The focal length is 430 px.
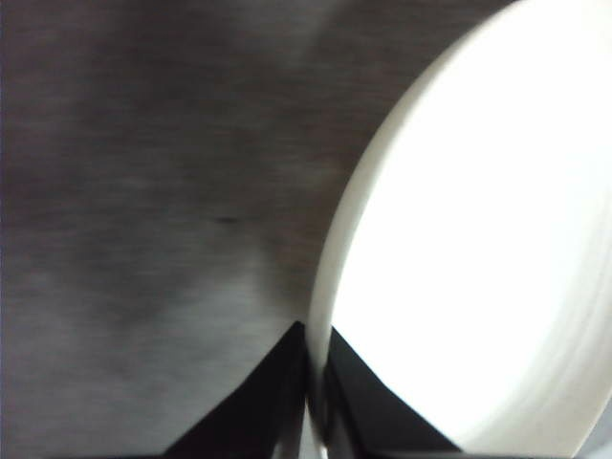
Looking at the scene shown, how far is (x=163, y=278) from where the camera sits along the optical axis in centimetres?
13.5

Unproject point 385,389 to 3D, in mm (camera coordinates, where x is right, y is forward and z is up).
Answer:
(14, 85, -31)

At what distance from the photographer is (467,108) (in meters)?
0.148

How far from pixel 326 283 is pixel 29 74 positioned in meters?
0.085

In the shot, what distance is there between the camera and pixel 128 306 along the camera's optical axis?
13.3 cm

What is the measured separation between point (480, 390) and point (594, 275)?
0.265ft

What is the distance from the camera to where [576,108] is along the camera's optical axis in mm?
173

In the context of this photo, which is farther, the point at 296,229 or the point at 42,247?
the point at 296,229

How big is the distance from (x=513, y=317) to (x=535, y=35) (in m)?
0.125

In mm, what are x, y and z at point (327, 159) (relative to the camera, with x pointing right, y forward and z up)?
(5, 151, 25)

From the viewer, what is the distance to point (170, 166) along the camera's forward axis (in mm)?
125

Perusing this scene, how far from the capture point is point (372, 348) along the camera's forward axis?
0.518 ft

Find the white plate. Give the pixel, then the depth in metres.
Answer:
(478,240), 0.179 metres

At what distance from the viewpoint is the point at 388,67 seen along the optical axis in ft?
0.495

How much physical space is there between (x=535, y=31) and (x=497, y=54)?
15 millimetres

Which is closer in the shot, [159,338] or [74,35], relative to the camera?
[74,35]

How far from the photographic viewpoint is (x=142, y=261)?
130 mm

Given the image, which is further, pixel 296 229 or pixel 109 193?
pixel 296 229
